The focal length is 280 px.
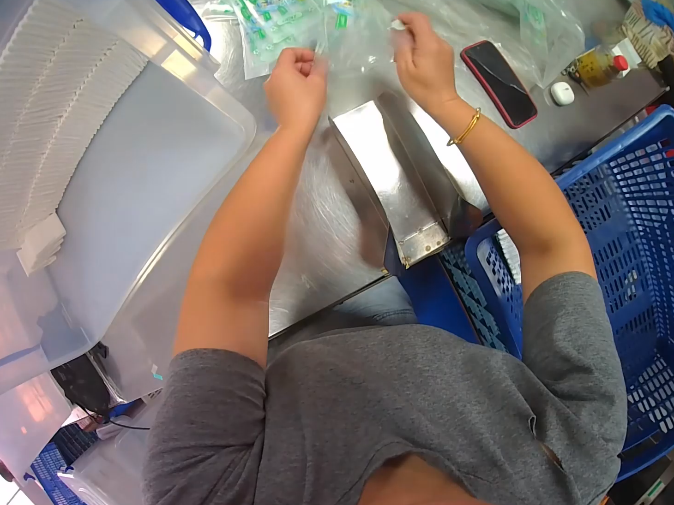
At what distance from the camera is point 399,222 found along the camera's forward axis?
40.1cm

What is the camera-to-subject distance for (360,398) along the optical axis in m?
0.213

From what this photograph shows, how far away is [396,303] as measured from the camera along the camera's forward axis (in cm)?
48.9

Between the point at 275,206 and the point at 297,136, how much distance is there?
82 mm

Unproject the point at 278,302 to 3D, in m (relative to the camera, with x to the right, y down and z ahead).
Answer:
(-0.091, 0.079, 0.434)

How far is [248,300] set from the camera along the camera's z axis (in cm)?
25.2

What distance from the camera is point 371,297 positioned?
47.8cm

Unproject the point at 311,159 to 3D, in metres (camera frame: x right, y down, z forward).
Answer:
(-0.037, -0.136, 0.398)

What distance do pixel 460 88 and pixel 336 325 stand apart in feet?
1.439

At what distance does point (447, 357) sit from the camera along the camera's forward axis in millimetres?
231

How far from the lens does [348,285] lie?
42.9cm

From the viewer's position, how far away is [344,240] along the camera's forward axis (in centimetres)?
41.6

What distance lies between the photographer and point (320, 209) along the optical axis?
1.338ft

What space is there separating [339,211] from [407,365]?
0.240m

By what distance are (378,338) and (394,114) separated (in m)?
0.296

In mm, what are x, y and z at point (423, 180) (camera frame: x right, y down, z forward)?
(124, -104, 385)
